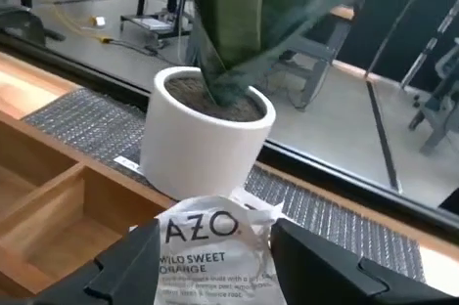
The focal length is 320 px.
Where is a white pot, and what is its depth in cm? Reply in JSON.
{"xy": [201, 148], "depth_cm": 21.9}
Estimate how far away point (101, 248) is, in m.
0.19
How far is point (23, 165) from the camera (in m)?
0.20
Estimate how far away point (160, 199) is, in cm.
17.2
